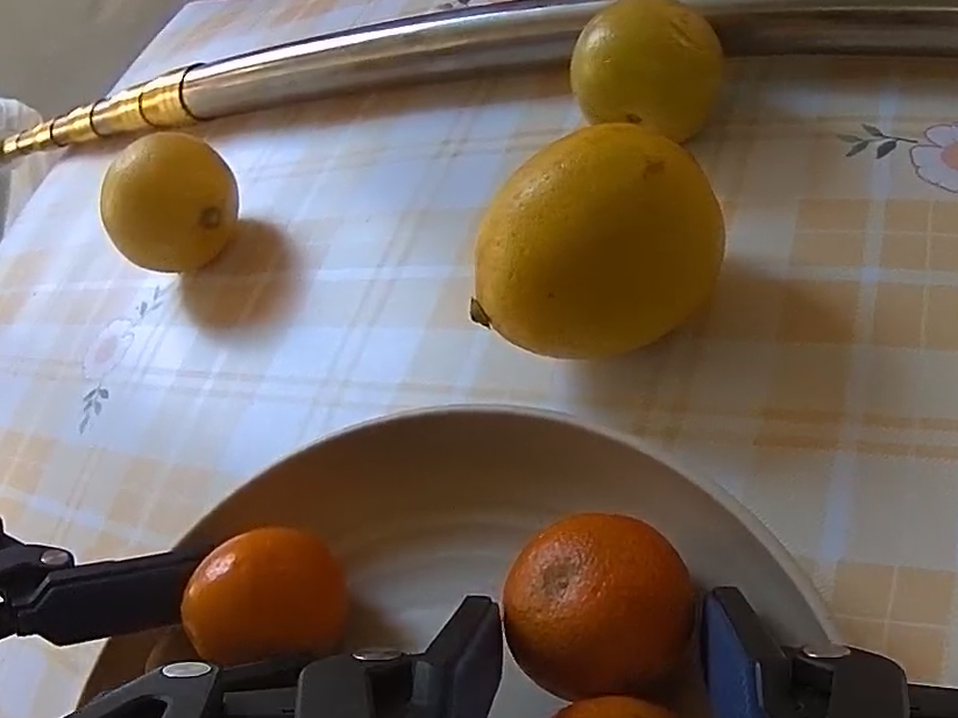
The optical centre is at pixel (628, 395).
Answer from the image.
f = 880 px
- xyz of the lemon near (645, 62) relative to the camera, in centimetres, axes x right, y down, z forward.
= (1.2, -10.0, 23.6)
